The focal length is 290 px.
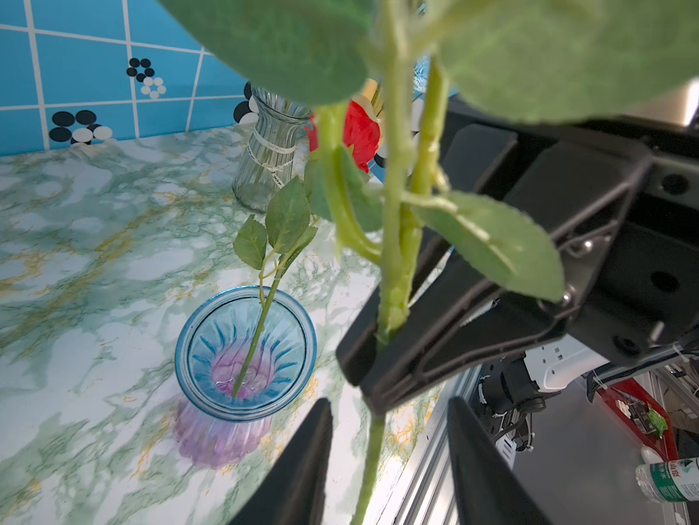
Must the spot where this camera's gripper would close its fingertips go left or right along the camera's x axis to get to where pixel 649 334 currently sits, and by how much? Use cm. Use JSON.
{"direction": "right", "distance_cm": 8.5}

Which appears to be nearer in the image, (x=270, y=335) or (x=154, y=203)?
(x=270, y=335)

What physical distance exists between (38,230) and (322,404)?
1.769ft

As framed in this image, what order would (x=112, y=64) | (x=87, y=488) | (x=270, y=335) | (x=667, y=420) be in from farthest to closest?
(x=667, y=420) → (x=112, y=64) → (x=87, y=488) → (x=270, y=335)

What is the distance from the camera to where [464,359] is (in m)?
0.090

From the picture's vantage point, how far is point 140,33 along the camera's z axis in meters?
0.477

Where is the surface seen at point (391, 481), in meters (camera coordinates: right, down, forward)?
(0.066, 0.300, 0.441)

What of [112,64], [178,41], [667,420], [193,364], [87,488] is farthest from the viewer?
[667,420]

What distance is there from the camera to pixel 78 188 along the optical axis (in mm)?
493

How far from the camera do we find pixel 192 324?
243 mm

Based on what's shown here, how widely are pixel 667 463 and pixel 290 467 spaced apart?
954 mm

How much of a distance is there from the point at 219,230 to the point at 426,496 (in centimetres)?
52.7

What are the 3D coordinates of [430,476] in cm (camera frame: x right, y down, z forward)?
(13.2, 31.4, 46.5)

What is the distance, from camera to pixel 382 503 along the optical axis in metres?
0.423

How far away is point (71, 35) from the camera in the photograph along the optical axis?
1.418 ft

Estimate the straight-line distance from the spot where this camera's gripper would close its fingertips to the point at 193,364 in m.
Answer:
0.189

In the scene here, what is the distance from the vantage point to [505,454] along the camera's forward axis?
1.728 feet

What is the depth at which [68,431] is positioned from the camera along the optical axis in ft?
1.161

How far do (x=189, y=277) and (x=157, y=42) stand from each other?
35.9 centimetres

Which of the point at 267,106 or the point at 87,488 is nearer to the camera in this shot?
the point at 87,488

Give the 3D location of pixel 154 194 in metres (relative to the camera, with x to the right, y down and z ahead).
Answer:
(-0.327, -0.111, 0.539)

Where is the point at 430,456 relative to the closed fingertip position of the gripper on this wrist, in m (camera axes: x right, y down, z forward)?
(0.123, 0.250, 0.384)

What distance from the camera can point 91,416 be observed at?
1.201ft

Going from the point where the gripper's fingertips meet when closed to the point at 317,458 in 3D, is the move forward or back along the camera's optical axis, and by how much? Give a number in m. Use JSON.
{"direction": "back", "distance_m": 0.024}

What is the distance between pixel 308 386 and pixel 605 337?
432 mm

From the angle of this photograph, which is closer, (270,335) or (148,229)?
(270,335)

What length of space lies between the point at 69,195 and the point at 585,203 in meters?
0.632
